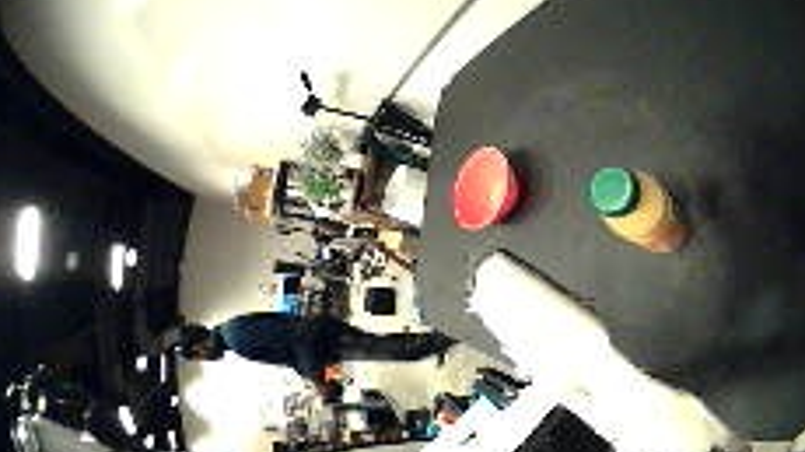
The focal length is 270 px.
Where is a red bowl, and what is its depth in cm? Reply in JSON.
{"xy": [488, 187], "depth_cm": 64.5}
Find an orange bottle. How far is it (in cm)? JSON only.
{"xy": [638, 211], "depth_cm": 19.3}
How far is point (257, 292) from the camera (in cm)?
509.7
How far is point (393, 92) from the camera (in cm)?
120.8
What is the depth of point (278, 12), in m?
0.739
